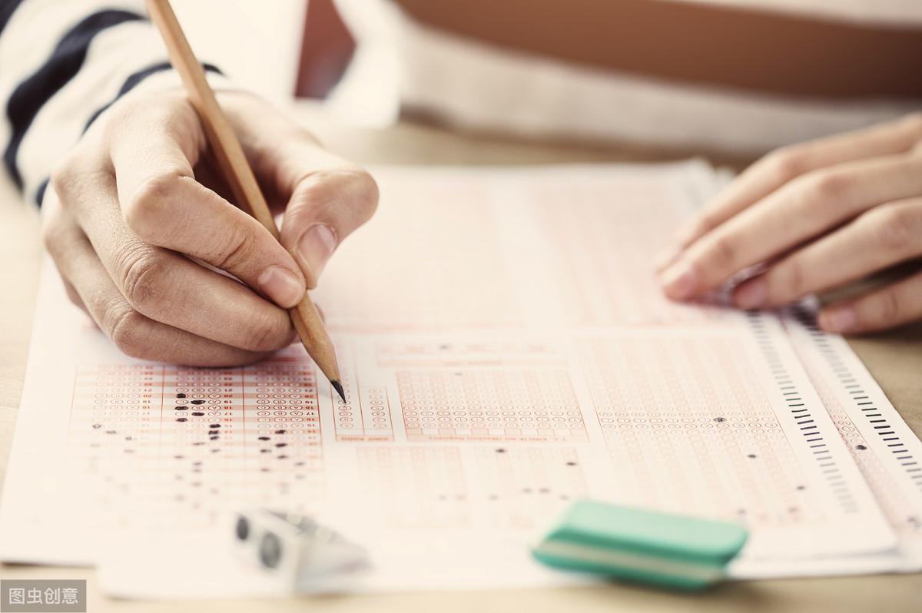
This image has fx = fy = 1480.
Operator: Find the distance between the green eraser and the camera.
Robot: 33.6 centimeters
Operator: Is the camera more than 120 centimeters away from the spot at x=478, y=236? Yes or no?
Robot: No
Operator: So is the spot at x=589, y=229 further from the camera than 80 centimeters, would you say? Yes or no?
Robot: No
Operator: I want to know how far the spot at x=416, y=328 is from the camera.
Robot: 43.1 centimeters
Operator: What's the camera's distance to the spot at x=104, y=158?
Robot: 40.9 centimeters
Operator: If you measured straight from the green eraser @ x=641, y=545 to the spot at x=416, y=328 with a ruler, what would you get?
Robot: 11.9 centimeters
